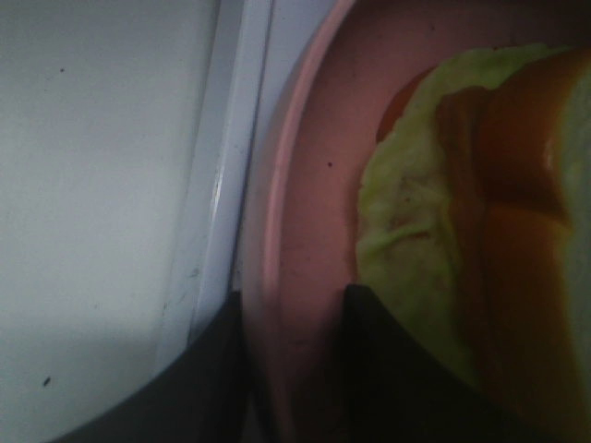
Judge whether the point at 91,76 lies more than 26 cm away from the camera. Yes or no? No.
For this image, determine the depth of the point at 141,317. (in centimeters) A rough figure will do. About 16 cm.
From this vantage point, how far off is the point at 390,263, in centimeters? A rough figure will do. About 12 cm.
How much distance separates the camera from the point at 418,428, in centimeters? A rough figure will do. About 6 cm.
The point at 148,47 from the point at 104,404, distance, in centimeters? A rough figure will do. About 12 cm.
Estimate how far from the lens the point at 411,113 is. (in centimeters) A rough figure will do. About 13 cm.
